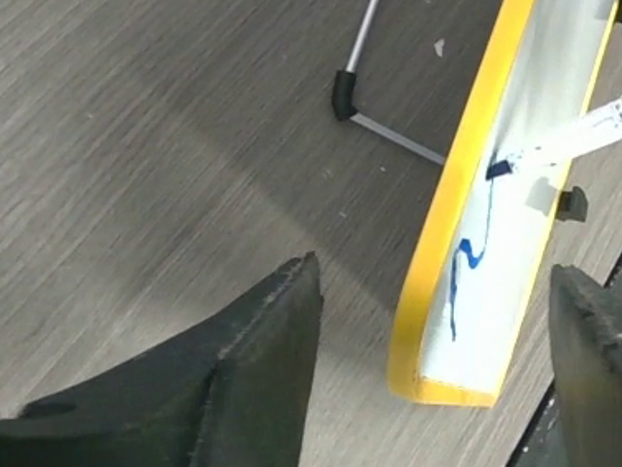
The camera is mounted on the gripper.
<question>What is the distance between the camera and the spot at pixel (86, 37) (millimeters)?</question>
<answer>It's about 329mm away.</answer>
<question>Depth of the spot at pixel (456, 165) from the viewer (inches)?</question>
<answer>It's about 5.7in away.</answer>
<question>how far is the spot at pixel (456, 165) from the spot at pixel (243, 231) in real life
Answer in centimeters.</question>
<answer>Estimated: 21.9cm.</answer>
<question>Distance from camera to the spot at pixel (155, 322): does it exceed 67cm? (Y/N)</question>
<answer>N</answer>
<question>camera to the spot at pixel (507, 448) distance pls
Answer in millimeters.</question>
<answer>Around 414mm.</answer>
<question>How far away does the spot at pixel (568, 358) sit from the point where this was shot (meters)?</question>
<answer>Approximately 0.120m.</answer>
